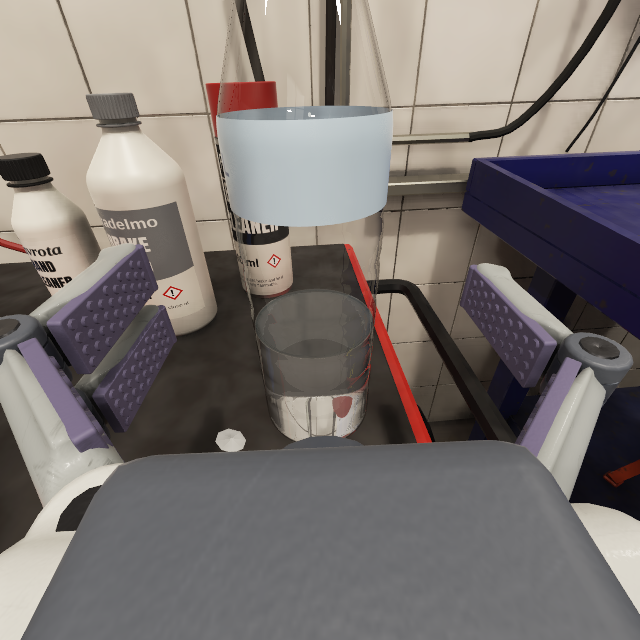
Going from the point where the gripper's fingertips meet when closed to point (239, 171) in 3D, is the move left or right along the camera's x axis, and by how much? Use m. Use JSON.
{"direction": "left", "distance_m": 0.031}

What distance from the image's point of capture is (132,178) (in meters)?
0.258

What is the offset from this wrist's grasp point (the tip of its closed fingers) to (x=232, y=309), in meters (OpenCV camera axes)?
(-0.101, 0.000, 0.256)

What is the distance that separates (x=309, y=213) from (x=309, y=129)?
30mm

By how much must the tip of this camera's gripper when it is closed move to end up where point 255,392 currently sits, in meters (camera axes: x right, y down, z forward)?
(-0.053, 0.074, 0.151)

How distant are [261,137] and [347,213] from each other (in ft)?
0.146

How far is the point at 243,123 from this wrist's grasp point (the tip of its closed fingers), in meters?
0.068

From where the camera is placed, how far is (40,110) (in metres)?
0.591

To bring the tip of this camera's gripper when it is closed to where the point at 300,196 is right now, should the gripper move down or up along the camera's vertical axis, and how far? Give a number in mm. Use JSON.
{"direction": "up", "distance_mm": 38}

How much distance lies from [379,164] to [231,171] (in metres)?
0.064

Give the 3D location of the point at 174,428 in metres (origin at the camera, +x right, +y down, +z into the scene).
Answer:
(-0.113, 0.084, 0.256)

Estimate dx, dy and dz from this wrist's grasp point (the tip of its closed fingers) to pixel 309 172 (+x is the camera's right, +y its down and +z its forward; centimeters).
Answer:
(-0.2, -4.5, -0.4)

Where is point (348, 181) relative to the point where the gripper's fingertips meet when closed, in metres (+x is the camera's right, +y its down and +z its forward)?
(0.014, -0.044, 0.002)

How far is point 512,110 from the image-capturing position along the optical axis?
65.6 cm

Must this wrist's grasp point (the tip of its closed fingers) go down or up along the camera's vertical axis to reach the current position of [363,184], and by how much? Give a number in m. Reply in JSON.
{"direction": "up", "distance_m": 0.045}

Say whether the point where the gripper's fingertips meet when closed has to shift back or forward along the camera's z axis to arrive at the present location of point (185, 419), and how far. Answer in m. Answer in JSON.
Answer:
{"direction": "forward", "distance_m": 0.130}

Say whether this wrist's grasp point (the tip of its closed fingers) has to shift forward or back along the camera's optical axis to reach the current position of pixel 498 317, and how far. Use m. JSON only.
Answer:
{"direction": "back", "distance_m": 0.022}

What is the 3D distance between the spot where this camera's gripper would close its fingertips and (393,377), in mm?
194

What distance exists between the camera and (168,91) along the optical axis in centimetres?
59.1

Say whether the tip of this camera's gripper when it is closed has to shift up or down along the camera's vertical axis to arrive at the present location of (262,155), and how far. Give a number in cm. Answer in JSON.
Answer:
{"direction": "up", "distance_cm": 5.2}
